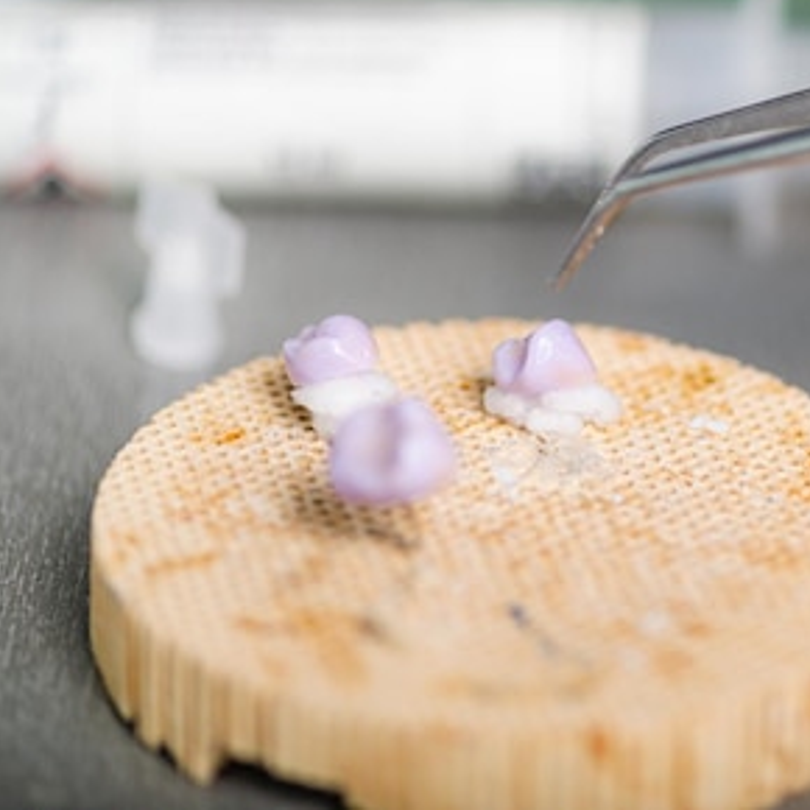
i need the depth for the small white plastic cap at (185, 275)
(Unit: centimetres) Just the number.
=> 30.8
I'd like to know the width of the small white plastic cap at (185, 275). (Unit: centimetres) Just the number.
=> 0.9
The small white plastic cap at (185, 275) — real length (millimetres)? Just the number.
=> 18
